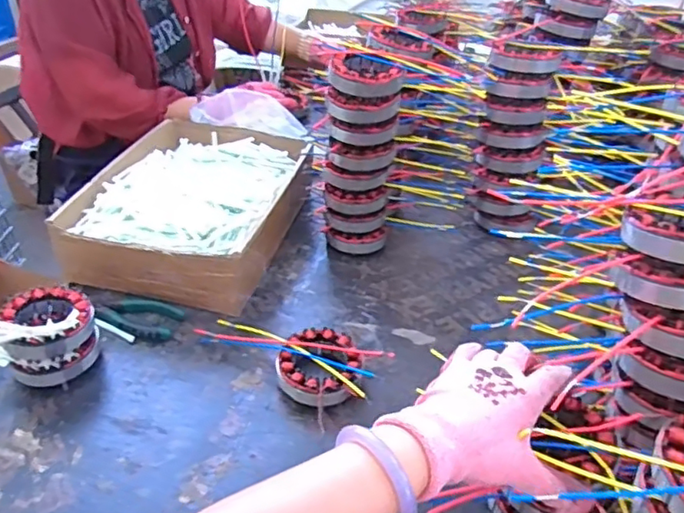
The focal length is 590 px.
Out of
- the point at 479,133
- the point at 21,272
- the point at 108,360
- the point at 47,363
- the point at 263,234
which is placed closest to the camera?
the point at 47,363

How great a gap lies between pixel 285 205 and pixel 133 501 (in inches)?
14.95

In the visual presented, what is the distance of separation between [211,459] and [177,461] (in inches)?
1.19

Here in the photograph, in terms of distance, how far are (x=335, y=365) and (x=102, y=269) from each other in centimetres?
30.2

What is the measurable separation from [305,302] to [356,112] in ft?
0.763

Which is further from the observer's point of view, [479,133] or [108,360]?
[479,133]

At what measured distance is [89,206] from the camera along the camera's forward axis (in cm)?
70.7

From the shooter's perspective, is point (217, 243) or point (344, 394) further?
point (217, 243)

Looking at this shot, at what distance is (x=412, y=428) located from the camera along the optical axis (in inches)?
14.63

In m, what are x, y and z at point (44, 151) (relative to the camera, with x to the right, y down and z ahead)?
(-0.591, -0.208, 1.128)

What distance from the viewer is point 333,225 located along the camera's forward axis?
0.781 meters

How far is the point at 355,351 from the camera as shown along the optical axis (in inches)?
23.88

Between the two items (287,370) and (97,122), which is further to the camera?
(97,122)

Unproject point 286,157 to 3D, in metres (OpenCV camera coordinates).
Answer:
(-0.084, -0.149, 0.866)

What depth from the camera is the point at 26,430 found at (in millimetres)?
543

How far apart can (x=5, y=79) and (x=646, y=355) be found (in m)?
1.290

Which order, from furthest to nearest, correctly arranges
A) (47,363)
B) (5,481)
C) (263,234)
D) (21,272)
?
(21,272) > (263,234) > (47,363) > (5,481)

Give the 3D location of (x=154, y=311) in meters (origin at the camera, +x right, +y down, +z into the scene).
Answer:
(-0.218, 0.063, 0.674)

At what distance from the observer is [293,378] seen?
57.3cm

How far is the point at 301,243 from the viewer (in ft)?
2.697

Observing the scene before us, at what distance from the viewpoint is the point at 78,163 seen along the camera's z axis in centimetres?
116.7

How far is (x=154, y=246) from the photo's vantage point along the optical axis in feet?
2.148

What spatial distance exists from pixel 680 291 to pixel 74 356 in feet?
1.730
